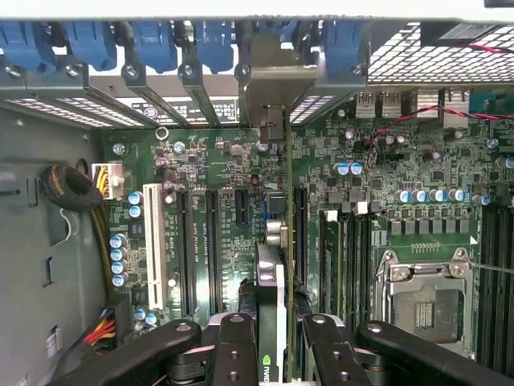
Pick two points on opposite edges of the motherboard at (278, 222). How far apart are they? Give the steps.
True span ≈ 27.7 cm
Edge pixels: (109, 209), (482, 238)
Span in pixels = √((482 - 109)² + (238 - 209)²) = 374 px
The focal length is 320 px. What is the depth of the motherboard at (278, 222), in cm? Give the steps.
Distance = focal length · true span / span in pixels = 320 · 27.7 / 374 = 23.7 cm
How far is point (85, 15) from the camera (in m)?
0.071
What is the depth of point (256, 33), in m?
0.107
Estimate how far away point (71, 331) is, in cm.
18.6
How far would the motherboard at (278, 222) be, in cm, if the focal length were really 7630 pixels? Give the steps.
Distance = focal length · true span / span in pixels = 7630 · 27.7 / 374 = 565.1 cm
